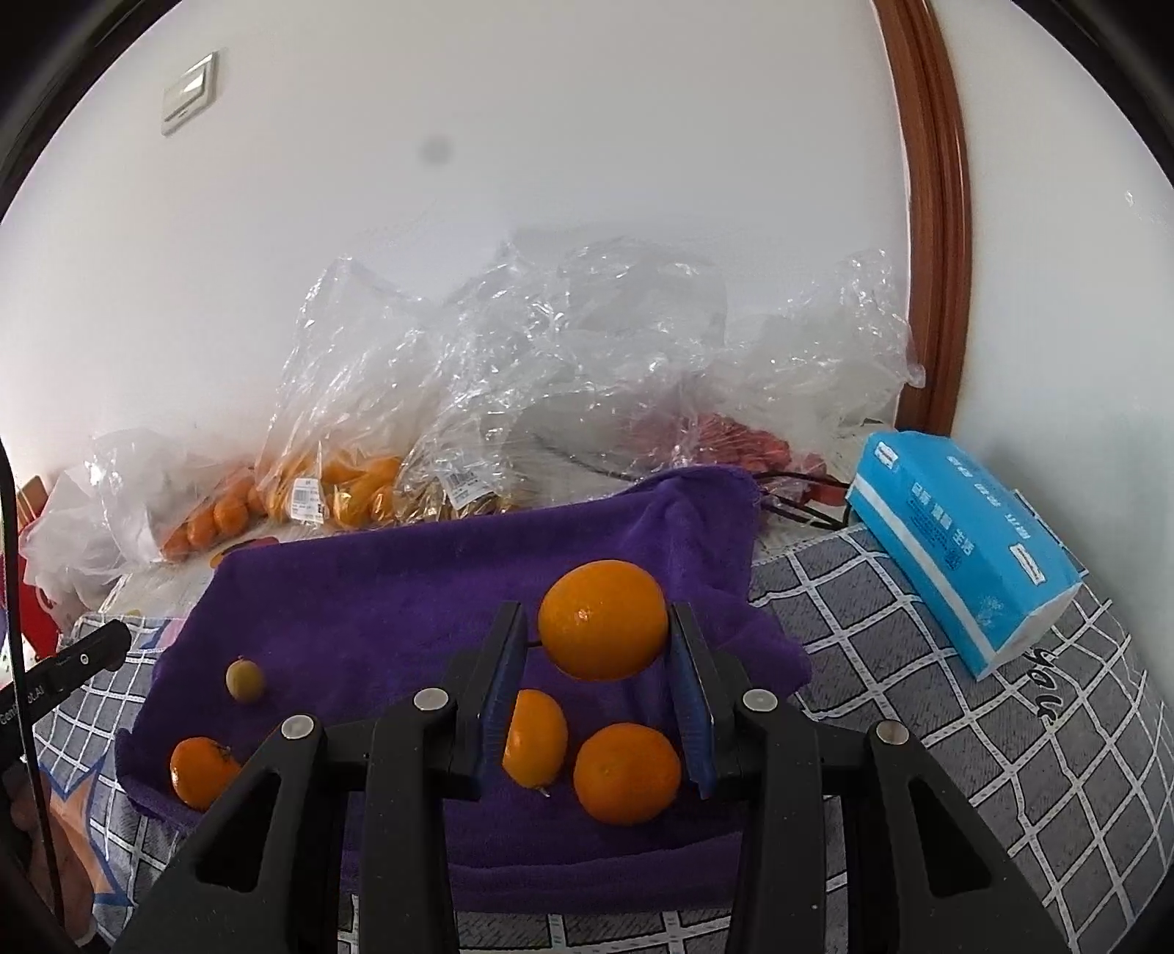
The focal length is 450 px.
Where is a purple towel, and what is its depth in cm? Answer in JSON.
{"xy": [356, 621], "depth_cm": 24.6}
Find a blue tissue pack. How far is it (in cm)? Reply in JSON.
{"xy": [976, 555], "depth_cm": 16.3}
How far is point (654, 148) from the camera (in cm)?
30.8
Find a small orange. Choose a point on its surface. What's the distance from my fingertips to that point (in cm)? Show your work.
Where the fingertips would meet: at (599, 624), depth ~ 12.9 cm
Small orange: at (605, 617), depth ~ 9.8 cm
Ahead = object depth - fingertip depth = 9.8 - 12.9 = -3.1 cm
Right of the fingertips ~ 0.1 cm
Down from the fingertips ~ -1.0 cm
Straight-line distance = sqrt(ahead**2 + right**2 + down**2) = sqrt((-3.1)**2 + 0.1**2 + (-1.0)**2) = 3.3 cm
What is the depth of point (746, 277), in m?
0.376
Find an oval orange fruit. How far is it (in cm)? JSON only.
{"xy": [625, 770], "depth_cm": 13.7}
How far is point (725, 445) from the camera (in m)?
0.325
